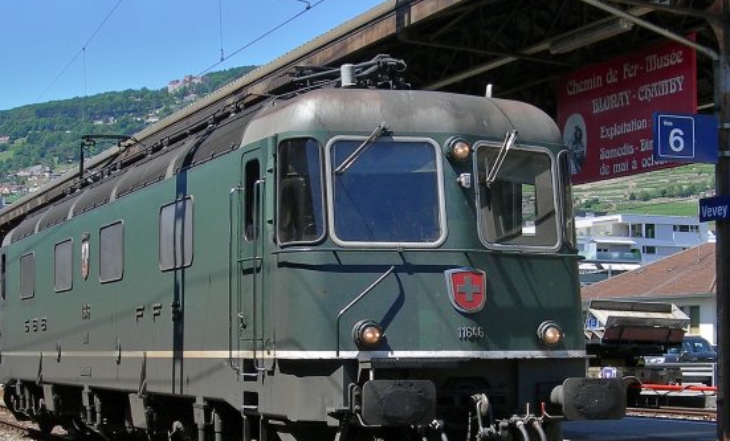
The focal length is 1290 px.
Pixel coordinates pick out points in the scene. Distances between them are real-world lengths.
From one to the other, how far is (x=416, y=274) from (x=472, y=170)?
1.06 metres

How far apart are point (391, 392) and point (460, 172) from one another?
6.85ft

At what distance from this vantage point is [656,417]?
2141cm

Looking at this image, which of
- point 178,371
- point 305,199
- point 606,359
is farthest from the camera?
point 606,359

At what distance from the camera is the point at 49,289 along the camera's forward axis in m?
18.8

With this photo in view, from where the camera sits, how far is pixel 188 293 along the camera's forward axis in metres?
12.7

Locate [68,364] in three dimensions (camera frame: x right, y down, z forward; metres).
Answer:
(-3.95, 1.93, 17.51)

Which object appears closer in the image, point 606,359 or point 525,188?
point 525,188

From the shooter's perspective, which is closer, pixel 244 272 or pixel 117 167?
pixel 244 272

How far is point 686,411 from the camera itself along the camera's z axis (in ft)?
75.4

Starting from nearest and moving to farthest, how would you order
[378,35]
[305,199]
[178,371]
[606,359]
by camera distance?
[305,199], [178,371], [378,35], [606,359]

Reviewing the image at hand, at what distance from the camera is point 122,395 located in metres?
16.2

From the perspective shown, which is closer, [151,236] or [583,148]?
[151,236]

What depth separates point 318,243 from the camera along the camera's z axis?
10.4m

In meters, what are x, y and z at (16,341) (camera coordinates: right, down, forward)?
(-5.63, 1.95, 21.30)

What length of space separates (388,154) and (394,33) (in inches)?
189

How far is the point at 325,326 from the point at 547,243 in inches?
86.0

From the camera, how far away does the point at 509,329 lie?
10.7 meters

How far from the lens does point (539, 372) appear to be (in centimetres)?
1081

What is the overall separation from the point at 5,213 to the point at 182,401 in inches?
733

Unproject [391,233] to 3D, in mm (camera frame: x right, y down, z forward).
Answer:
(218, 108, 10520)

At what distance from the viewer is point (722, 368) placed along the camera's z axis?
1356 centimetres

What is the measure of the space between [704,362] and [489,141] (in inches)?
856
